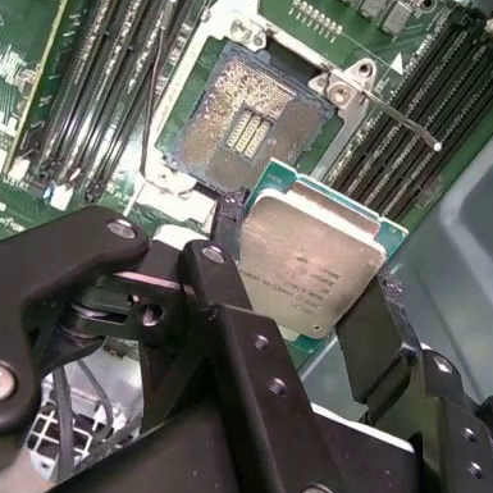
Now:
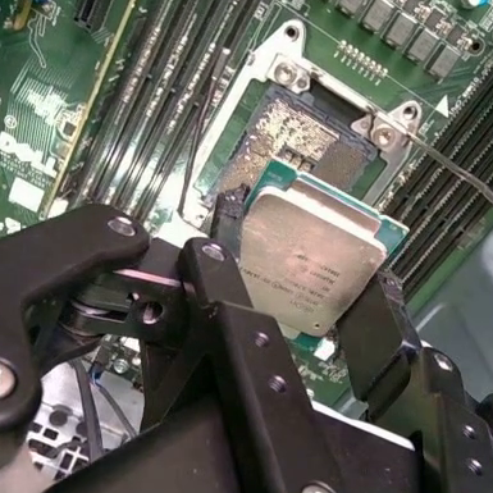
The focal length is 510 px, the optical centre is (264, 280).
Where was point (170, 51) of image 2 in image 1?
[127, 8]
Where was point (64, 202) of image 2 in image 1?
[26, 162]
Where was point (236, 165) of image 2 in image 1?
[196, 124]
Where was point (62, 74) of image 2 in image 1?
[19, 32]
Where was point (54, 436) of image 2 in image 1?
hidden
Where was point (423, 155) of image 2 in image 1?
[379, 113]
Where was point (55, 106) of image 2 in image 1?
[14, 65]
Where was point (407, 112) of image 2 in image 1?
[363, 69]
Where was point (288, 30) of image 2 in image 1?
out of view
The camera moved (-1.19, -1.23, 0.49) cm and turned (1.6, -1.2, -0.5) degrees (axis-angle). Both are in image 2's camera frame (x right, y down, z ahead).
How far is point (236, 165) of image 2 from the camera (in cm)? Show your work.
In image 1: (196, 124)
Lens distortion: small
Without the rotation = (196, 124) rotated by (-1.6, 1.2, 0.5) degrees = (209, 139)
Shift in x = 209 − 236 = -27 px
Pixels from centre = 209 − 264 = -55 px
Depth = (focal length × move right − pixels from centre × move ahead) / shift = (510 × (-1.19) − (-55) × 0.49) / (-27) = (-606.9 − (-26.95)) / (-27) = -579.95 / (-27) = 21.5 cm
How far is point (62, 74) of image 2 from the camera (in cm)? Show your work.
In image 1: (19, 32)
Lens distortion: small
Without the rotation = (19, 32) rotated by (-1.6, 1.2, 0.5) degrees = (37, 50)
Shift in x = 37 − 62 = -25 px
Pixels from centre = 37 − 264 = -227 px
Depth = (focal length × move right − pixels from centre × move ahead) / shift = (510 × (-1.19) − (-227) × 0.49) / (-25) = (-606.9 − (-111.23)) / (-25) = -495.67 / (-25) = 19.8 cm
